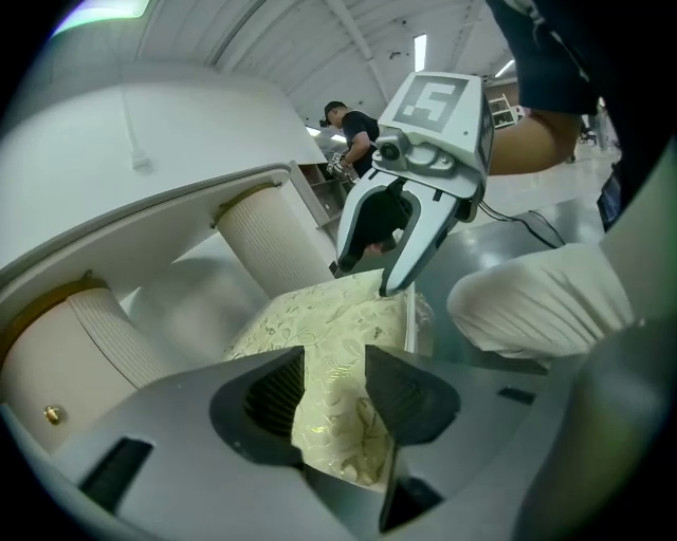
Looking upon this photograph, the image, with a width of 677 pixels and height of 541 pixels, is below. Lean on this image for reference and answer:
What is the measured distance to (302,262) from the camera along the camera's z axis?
0.577 m

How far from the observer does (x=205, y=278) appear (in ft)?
2.136

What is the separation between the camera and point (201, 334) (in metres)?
0.574

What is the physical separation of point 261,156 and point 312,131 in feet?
8.901

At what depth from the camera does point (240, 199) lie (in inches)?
17.45

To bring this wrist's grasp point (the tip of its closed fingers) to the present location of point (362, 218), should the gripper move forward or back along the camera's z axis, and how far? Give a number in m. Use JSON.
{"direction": "forward", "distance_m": 0.044}

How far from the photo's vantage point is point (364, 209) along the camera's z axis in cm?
15.2

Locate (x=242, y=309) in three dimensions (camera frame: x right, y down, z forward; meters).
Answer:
(-0.504, 0.209, 0.770)

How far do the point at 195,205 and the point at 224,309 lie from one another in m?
0.569

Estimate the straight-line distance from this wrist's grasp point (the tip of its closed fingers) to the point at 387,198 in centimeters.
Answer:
13.8

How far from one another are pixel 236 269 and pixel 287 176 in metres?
0.558

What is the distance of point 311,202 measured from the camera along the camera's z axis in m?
1.336

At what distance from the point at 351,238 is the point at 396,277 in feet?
0.198

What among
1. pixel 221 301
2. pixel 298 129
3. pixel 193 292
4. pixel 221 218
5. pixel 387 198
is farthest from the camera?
pixel 298 129

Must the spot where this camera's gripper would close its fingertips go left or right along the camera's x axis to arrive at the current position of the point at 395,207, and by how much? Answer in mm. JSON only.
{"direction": "right", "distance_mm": 55}

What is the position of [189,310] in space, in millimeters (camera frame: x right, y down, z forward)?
(-666, 182, 560)

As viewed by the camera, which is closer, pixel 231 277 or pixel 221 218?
pixel 221 218

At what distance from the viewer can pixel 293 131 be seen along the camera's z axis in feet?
4.716

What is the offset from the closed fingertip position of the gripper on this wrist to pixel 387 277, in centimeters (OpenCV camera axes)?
(3.1, -4.8, 1.0)

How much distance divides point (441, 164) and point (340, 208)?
1.832 m

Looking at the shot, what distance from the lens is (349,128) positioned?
3.204ft

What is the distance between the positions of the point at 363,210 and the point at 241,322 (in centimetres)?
86.4

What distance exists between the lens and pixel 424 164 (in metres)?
0.101

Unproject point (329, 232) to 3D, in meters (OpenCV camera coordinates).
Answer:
(-0.071, -0.360, 1.514)

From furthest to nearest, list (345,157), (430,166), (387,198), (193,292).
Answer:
(345,157) > (193,292) > (387,198) > (430,166)

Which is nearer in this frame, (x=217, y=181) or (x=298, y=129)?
(x=217, y=181)
